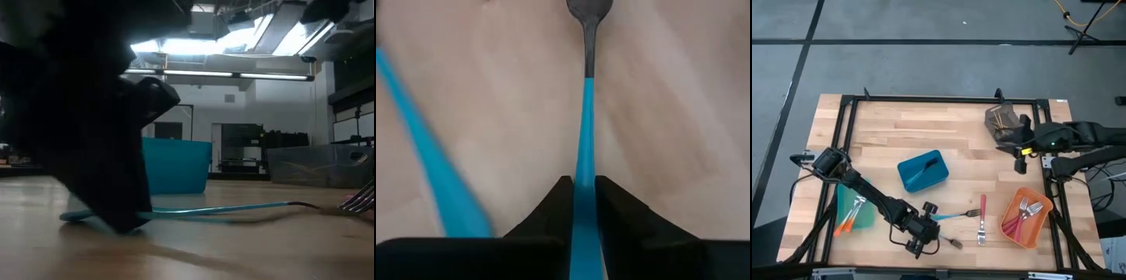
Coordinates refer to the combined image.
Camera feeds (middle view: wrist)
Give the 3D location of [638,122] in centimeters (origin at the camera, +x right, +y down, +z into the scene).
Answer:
(3.4, -0.8, 11.2)

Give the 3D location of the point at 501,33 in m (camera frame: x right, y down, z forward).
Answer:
(-0.031, -0.053, 0.124)

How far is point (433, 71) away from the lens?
4.84 inches

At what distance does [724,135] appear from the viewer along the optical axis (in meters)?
0.109

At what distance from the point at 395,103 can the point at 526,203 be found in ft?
0.266

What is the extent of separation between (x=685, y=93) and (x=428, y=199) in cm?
12.5

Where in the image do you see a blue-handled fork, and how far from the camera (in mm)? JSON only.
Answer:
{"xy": [586, 125], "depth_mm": 110}

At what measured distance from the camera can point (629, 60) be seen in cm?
11.7

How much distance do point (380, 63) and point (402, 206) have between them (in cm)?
7.2

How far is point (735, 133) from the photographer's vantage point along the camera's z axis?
0.109 metres

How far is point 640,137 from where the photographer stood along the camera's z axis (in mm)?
111

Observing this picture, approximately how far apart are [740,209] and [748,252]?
84 millimetres

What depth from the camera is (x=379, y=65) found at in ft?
0.409

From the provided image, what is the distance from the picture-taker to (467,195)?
0.357ft

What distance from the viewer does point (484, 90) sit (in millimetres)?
119
